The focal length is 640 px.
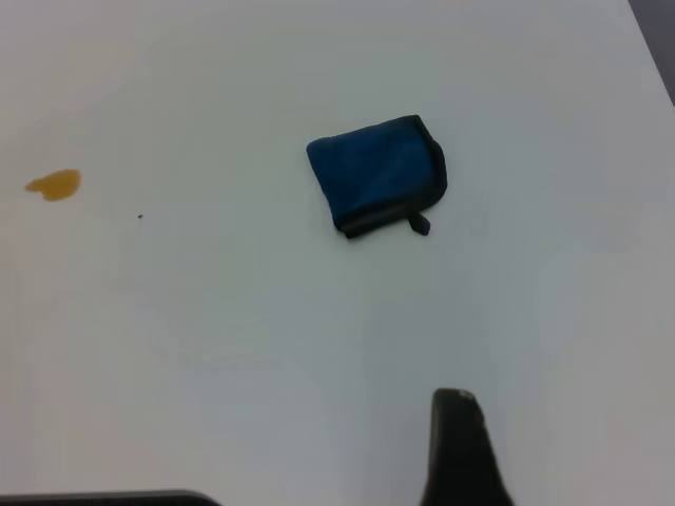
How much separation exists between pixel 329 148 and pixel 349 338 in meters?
0.187

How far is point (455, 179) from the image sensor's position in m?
0.587

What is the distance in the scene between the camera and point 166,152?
2.035 ft

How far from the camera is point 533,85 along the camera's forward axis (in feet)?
2.112

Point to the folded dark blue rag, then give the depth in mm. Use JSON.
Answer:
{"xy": [374, 175], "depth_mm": 570}

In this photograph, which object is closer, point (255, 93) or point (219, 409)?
point (219, 409)

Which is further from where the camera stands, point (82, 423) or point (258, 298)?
point (258, 298)

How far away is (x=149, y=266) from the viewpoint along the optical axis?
0.553 meters

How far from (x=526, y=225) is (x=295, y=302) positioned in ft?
0.690

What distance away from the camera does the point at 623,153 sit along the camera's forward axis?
593mm

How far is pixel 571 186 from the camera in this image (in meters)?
0.576

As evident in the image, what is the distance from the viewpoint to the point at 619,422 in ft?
1.519

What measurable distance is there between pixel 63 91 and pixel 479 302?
474mm

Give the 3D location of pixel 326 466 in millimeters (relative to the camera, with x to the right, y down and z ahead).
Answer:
(-4, 148, 456)

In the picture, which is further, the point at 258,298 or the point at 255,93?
the point at 255,93

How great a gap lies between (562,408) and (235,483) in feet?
0.790

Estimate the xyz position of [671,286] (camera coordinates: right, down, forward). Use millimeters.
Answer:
(272, 22, 519)

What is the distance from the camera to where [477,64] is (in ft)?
2.179
